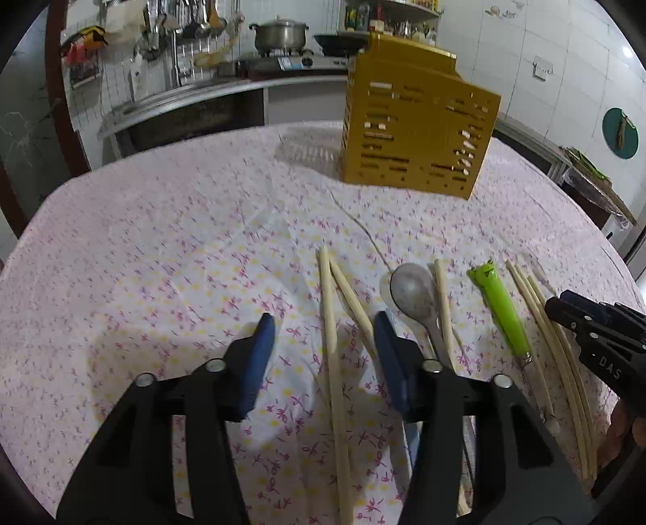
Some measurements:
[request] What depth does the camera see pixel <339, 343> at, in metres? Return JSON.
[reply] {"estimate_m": 0.134}
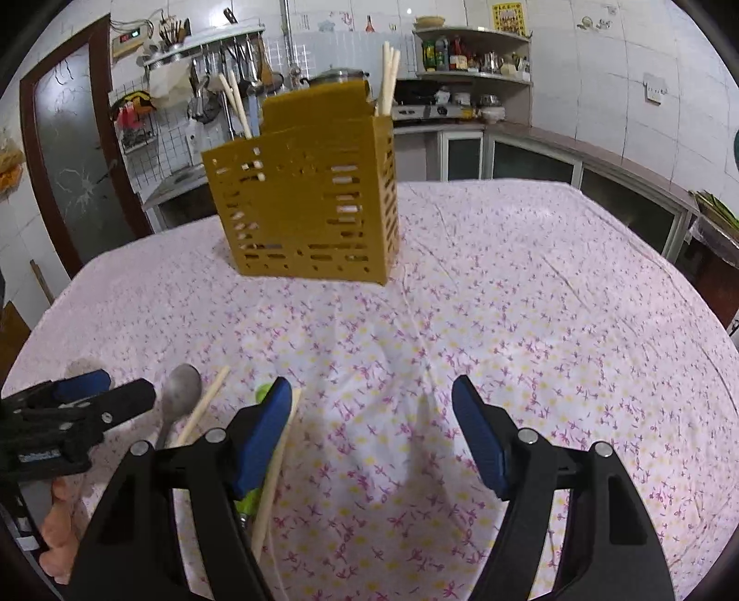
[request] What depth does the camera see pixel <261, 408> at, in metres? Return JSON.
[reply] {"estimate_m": 0.090}
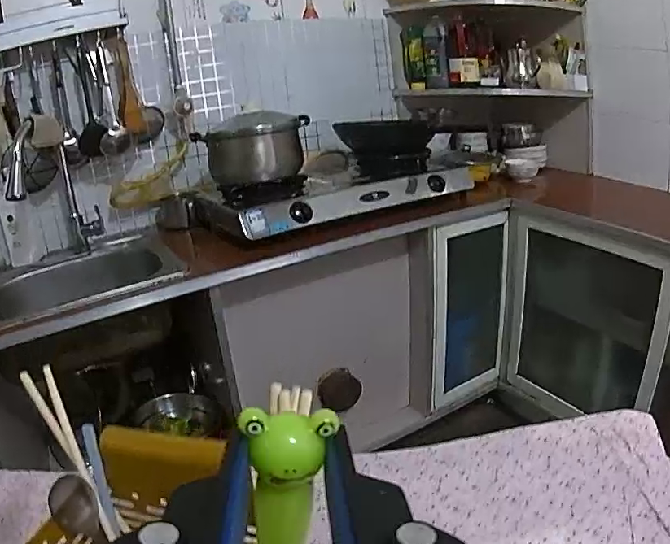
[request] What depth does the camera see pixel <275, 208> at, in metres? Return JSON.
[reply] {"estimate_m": 1.120}
